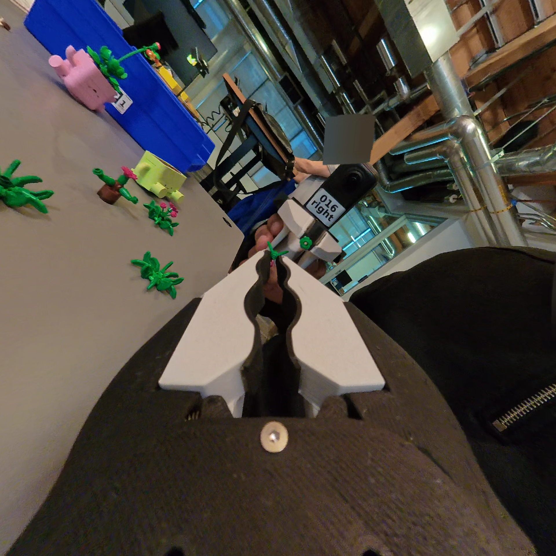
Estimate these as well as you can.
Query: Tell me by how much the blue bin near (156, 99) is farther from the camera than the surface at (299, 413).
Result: approximately 19.5 centimetres
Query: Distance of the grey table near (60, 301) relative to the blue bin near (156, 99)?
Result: approximately 42.8 centimetres
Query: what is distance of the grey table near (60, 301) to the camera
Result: approximately 12.9 centimetres
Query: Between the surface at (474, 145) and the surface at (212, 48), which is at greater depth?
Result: the surface at (212, 48)
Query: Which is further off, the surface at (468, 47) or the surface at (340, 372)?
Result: the surface at (468, 47)
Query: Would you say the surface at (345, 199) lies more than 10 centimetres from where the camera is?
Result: yes
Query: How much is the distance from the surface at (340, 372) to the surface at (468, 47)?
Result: approximately 387.9 centimetres
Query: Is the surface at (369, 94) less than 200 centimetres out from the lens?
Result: no
